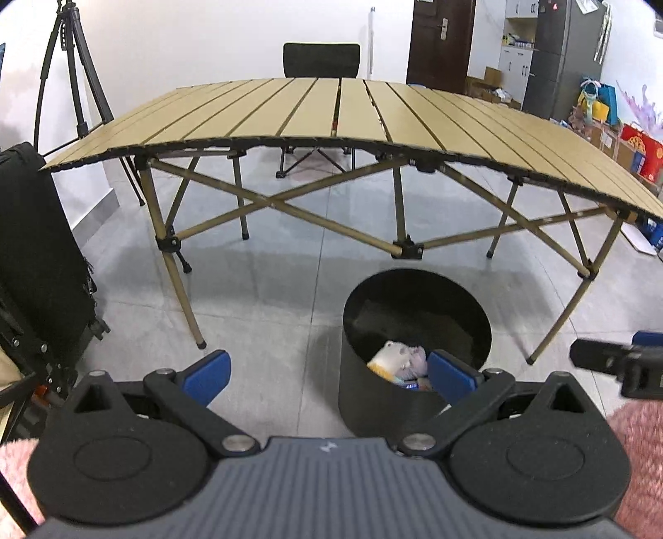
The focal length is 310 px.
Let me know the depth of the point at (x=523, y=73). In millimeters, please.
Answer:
2531
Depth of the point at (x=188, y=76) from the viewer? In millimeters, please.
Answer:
1623
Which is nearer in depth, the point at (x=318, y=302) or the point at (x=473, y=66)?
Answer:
point at (x=318, y=302)
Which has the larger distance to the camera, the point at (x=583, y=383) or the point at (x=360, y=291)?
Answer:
point at (x=583, y=383)
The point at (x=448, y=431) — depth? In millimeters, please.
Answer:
64
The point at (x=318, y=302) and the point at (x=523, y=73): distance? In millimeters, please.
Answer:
3810
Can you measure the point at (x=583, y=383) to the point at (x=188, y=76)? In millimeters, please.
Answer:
2563
